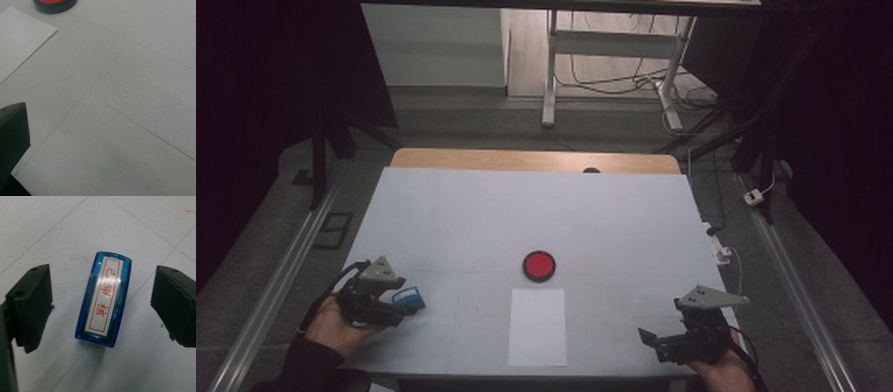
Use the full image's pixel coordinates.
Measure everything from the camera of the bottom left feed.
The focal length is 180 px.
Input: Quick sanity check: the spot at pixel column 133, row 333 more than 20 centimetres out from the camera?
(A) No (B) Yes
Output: A
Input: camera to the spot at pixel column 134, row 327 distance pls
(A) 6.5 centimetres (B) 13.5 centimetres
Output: B
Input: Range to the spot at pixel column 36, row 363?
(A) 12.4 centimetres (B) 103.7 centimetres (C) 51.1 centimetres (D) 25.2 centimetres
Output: A
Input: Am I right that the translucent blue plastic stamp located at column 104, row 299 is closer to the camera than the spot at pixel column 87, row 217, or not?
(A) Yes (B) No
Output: A
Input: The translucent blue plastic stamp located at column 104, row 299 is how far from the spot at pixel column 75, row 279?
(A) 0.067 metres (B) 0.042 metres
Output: A
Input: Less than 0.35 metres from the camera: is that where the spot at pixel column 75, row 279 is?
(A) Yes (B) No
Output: A
